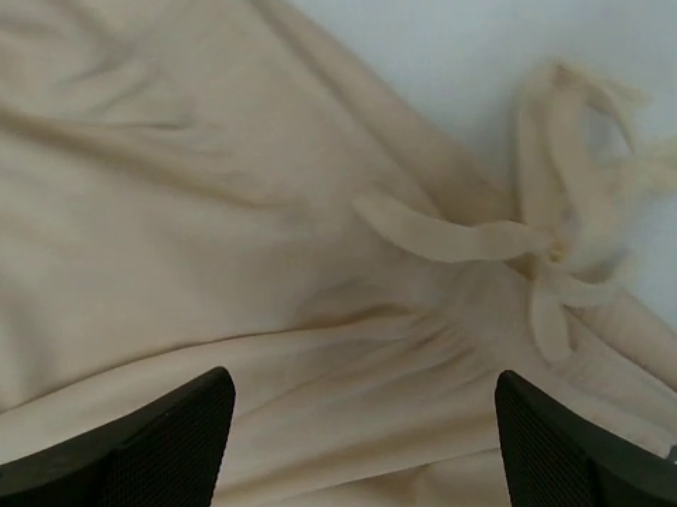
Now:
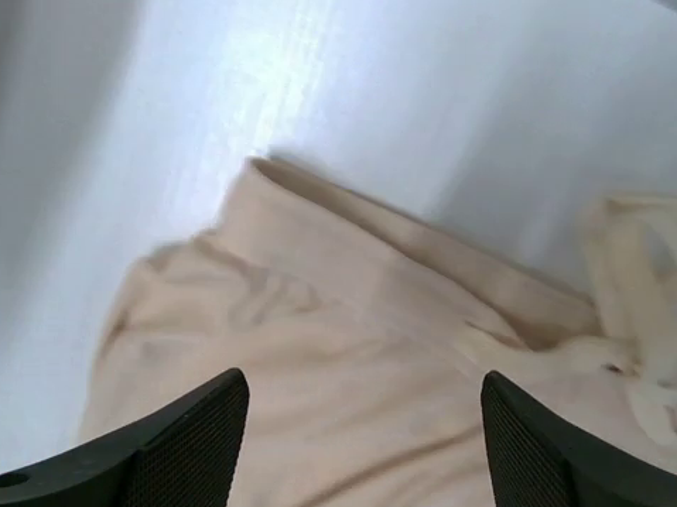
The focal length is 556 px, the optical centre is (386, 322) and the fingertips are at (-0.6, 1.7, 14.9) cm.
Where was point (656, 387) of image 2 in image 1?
[560, 292]
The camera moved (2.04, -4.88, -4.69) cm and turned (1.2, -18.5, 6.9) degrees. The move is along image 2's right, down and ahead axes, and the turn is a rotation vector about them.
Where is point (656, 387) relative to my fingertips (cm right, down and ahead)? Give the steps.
Match in image 1: (560, 292)
Lens distortion: small
With the camera's turn undone = (560, 292) rotated by (-1.2, 18.5, -6.9) degrees = (782, 263)
Shift in x = 782 - 656 = 126 px
Pixels from centre = 782 - 386 = 396 px
Depth = (focal length * move right - pixels from centre * move ahead) / shift = (556 * 2.04 - 396 * (-4.69)) / 126 = (1134.24 - (-1857.24)) / 126 = 2991.48 / 126 = 23.7 cm
Right of the camera = (x - centre x) * depth / focal length = (656 - 386) * 23.7 / 556 = 11.5 cm
Down from the camera = (y - centre y) * depth / focal length = (387 - 322) * 23.7 / 556 = 2.8 cm
From the fingertips = (right, down, depth) - fingertips = (11.5, 2.8, 23.7) - (-0.6, 1.7, 14.9) = (12.1, 1.1, 8.8) cm
Would the fingertips close on that exact spot? no
